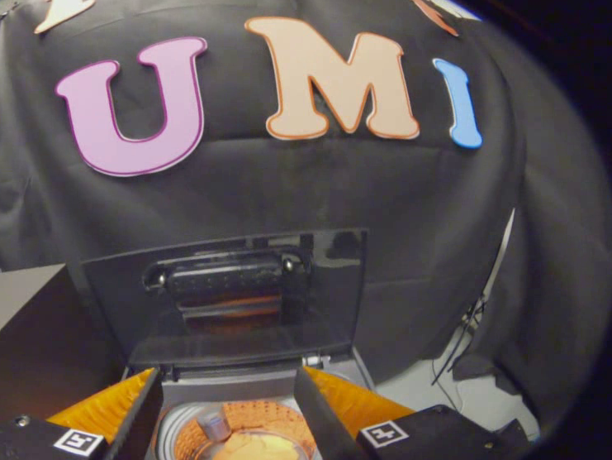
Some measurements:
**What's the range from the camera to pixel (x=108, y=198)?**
427 mm, roughly.

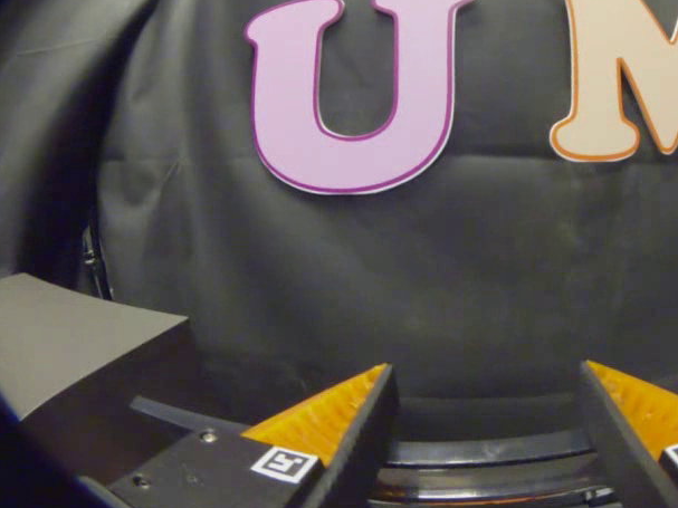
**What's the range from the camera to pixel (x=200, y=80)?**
473 mm, roughly.

